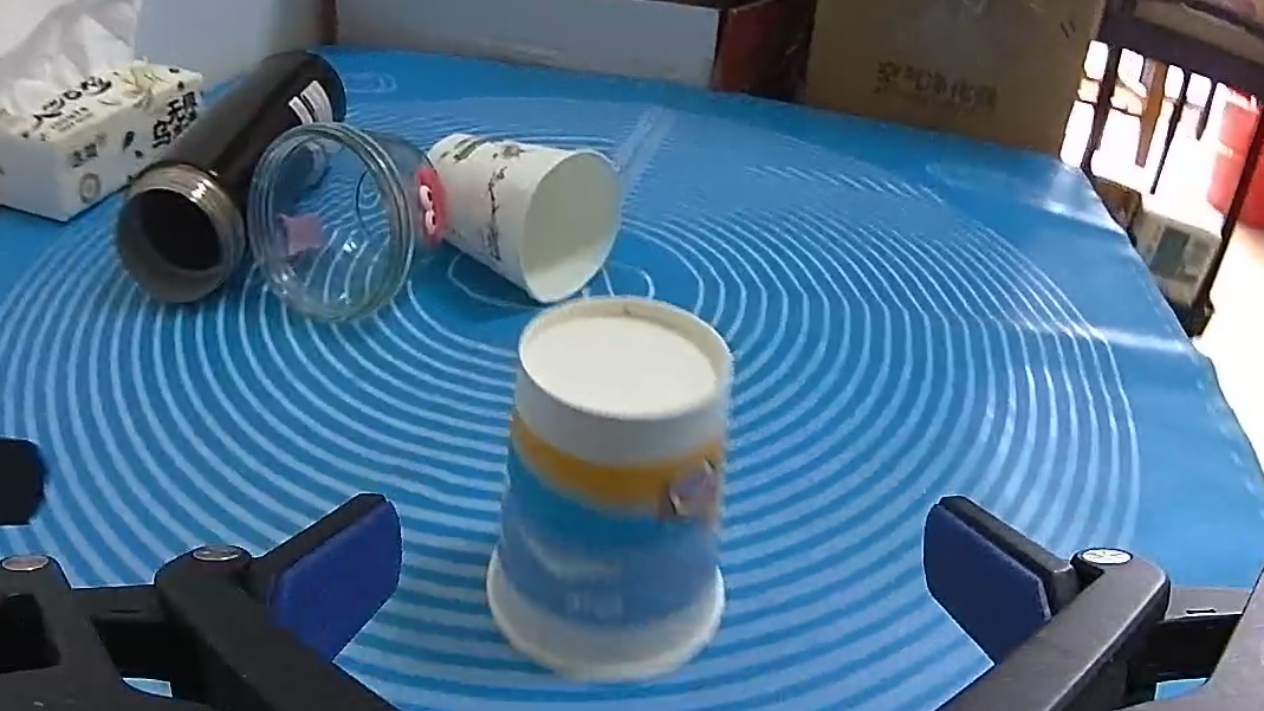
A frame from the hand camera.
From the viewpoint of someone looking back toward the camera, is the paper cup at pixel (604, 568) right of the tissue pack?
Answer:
no
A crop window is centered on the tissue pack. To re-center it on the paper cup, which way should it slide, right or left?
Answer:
right
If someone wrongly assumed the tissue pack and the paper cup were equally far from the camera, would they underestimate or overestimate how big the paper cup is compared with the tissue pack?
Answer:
overestimate
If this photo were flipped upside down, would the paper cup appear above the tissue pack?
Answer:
yes
